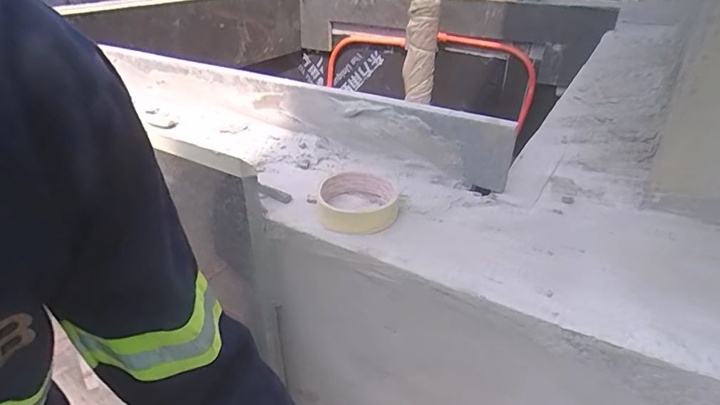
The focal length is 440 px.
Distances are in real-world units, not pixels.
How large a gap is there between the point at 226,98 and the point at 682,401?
0.61 meters

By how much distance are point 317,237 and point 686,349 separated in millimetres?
299

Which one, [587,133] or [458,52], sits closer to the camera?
[587,133]

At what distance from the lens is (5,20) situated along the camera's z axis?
0.674 feet

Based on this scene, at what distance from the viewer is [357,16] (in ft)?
5.77

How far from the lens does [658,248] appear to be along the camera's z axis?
41.3 cm

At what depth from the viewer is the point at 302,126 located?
593 mm

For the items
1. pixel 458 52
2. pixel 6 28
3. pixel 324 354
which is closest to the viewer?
pixel 6 28

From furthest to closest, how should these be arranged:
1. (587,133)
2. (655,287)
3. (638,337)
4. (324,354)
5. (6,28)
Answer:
(587,133) > (324,354) > (655,287) > (638,337) > (6,28)

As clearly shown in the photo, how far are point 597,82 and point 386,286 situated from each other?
2.339 ft

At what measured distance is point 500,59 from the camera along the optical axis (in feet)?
5.20

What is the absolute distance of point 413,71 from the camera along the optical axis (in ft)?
5.22

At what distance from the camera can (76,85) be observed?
8.87 inches

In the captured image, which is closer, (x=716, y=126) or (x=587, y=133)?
(x=716, y=126)

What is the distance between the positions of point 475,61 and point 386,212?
1.40 metres

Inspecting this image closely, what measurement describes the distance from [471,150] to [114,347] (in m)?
0.37

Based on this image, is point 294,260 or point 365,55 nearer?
point 294,260

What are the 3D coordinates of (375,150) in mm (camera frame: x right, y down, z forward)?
(19, -65, 547)

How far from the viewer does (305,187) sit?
0.50 meters

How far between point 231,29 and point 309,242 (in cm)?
144.7

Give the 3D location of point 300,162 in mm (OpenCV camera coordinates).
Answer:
(-74, -49, 548)

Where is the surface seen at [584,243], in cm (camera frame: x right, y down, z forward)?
(21.0, 3.8, 41.4)

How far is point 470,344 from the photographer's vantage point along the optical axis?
38.4 cm
